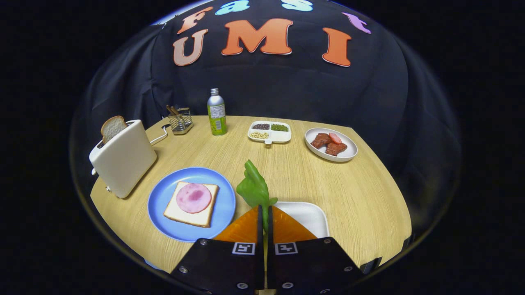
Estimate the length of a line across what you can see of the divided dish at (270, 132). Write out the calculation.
Real size ≈ 16.3 cm
Edge pixels: (248, 131), (291, 134)
Size in pixels = √((291 − 248)² + (134 − 131)²) = 43 px
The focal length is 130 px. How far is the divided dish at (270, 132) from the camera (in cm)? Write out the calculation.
Depth = focal length × real size ÷ size in pixels = 130 × 16.3 ÷ 43 = 49.3 cm
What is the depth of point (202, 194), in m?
0.239
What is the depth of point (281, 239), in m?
0.077
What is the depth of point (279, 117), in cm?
72.8
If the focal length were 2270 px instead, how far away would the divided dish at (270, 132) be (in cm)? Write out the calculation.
Depth = focal length × real size ÷ size in pixels = 2270 × 16.3 ÷ 43 = 860.5 cm
